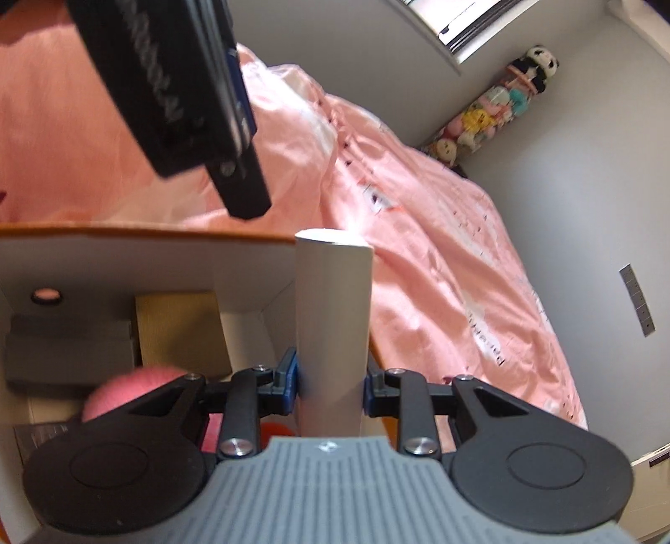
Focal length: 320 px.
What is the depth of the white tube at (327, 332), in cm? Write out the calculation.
Real span ≈ 2.4 cm
Endpoints: (296, 332), (368, 333)
Apparent span = sqrt((368 - 296)^2 + (333 - 332)^2) = 72 px
Distance from the camera = focal length * real span / apparent span = 320 * 2.4 / 72 = 10.7 cm
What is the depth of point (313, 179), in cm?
33.5
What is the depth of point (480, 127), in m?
1.687
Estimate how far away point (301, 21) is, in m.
1.008
